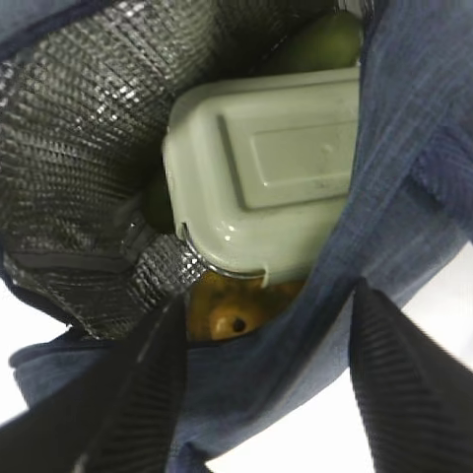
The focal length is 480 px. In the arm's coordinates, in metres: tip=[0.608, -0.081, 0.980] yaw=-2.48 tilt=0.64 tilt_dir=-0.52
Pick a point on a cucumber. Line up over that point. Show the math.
Cucumber: pixel (319, 44)
Where the gripper would land: (345, 305)
Gap right in the picture ≈ -0.003 m
Gap up in the picture ≈ 0.143 m
Picture right, in the arm's axes = (cos(yaw), sin(yaw)) = (cos(-2.48), sin(-2.48)) = (-0.789, -0.614)
Picture up, in the arm's axes = (-sin(yaw), cos(yaw)) = (0.614, -0.789)
Move = gap right · picture right + gap up · picture up = -0.003 · (-0.789, -0.614) + 0.143 · (0.614, -0.789) = (0.090, -0.111) m
New position = tip + move = (0.608, -0.081) + (0.090, -0.111) = (0.698, -0.192) m
Length of the move = √(0.090² + (-0.111)²) = 0.143 m
Lined up before the move (within 0.02 m)? 0.143 ≥ 0.02, so no
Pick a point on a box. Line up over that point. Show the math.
Box: pixel (270, 172)
Where the gripper would land: (345, 305)
Gap right in the picture ≈ -0.020 m
Gap up in the picture ≈ 0.060 m
Picture right, in the arm's axes = (cos(yaw), sin(yaw)) = (cos(-2.48), sin(-2.48)) = (-0.789, -0.614)
Picture up, in the arm's axes = (-sin(yaw), cos(yaw)) = (0.614, -0.789)
Move = gap right · picture right + gap up · picture up = -0.020 · (-0.789, -0.614) + 0.060 · (0.614, -0.789) = (0.053, -0.035) m
New position = tip + move = (0.608, -0.081) + (0.053, -0.035) = (0.661, -0.116) m
Length of the move = √(0.053² + (-0.035)²) = 0.064 m
Lined up before the move (within 0.02 m)? 0.064 ≥ 0.02, so no
